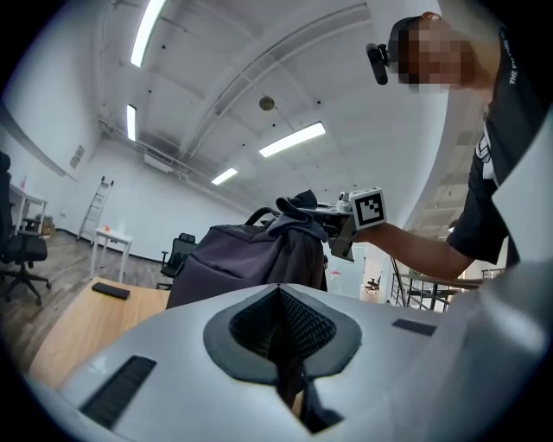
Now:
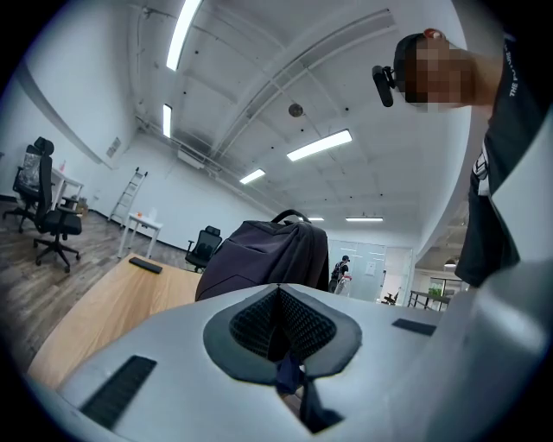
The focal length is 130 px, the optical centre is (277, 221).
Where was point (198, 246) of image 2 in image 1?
[173, 256]
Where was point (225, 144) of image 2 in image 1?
[194, 144]
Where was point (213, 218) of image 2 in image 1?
[186, 224]
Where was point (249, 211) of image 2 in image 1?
[223, 213]
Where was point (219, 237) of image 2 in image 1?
[195, 244]
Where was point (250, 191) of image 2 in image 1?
[222, 191]
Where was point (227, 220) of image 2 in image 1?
[200, 225]
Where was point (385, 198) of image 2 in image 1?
[359, 189]
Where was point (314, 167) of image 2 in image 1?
[288, 162]
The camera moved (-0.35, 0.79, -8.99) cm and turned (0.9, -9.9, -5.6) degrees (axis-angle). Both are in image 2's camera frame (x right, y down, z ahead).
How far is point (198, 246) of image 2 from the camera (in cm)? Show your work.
Same point in image 1: (173, 256)
Lens distortion: too large to triangulate
Depth ≈ 245.2 cm
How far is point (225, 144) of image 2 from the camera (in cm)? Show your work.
Same point in image 1: (194, 144)
Lens distortion: too large to triangulate
Depth ≈ 346.8 cm
